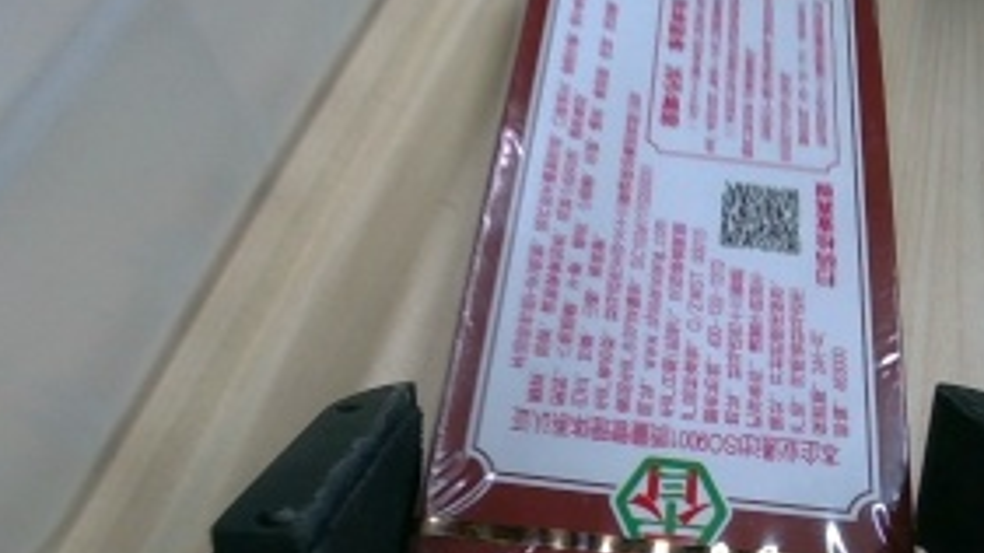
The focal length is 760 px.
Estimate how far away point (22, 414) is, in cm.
11.3
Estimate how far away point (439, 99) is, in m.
0.145
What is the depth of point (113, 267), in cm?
12.4
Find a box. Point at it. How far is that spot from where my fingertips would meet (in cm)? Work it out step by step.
Where the fingertips would meet: pixel (670, 435), depth ≈ 11.4 cm
Box: pixel (677, 278), depth ≈ 10.4 cm
Forward = object depth - fingertip depth = 10.4 - 11.4 = -1.0 cm
Right of the fingertips ≈ 0.0 cm
Down from the fingertips ≈ -2.2 cm
Straight-line distance = √(forward² + right² + down²) = √((-1.0)² + 0.0² + (-2.2)²) = 2.4 cm
